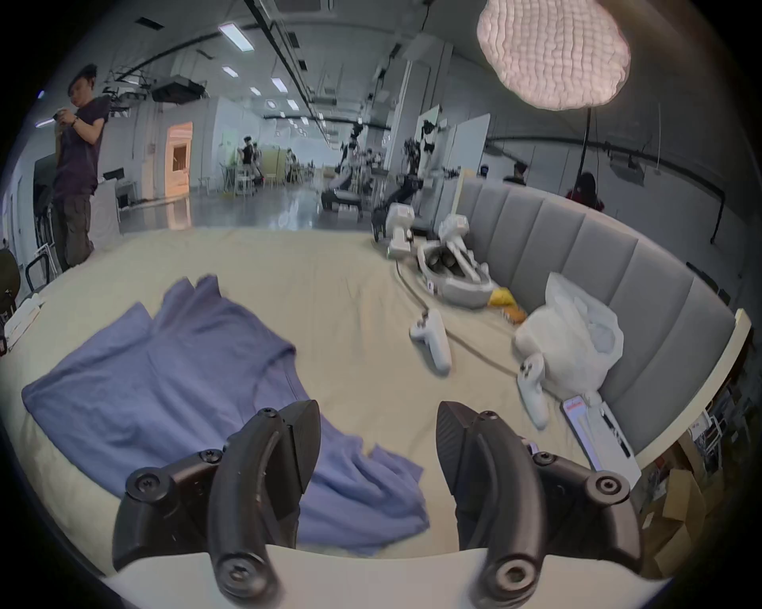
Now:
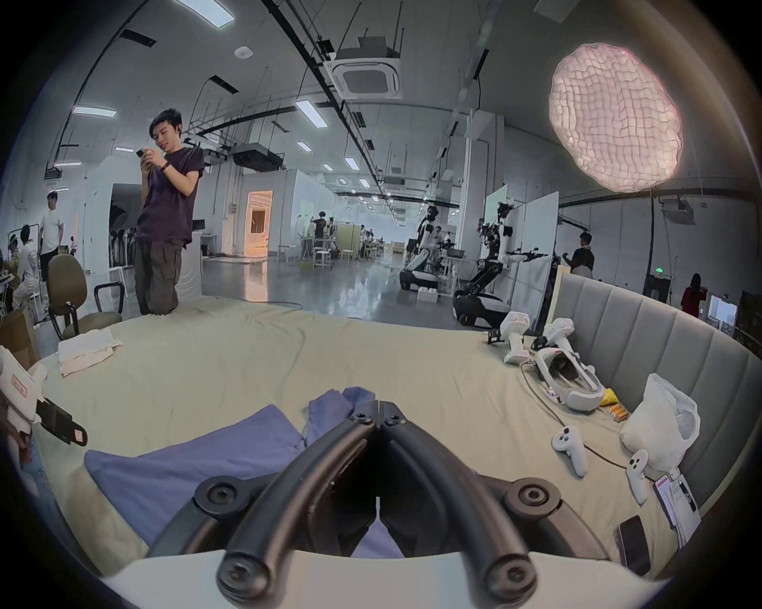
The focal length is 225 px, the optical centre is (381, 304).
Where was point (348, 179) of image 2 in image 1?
[276, 102]
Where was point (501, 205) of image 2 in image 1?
[426, 123]
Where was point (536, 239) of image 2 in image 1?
[462, 159]
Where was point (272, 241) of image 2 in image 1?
[193, 175]
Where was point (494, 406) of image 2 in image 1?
[349, 289]
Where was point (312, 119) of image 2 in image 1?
[237, 43]
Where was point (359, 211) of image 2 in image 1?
[289, 135]
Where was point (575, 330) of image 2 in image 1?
[471, 230]
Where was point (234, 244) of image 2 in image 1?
[154, 186]
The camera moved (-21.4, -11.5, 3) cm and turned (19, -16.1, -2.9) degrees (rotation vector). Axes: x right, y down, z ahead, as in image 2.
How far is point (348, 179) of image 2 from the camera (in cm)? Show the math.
In image 1: (276, 102)
Lens distortion: too large to triangulate
Depth: about 684.6 cm
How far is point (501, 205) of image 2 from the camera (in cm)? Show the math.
In image 1: (426, 123)
Lens distortion: too large to triangulate
Depth: about 228.3 cm
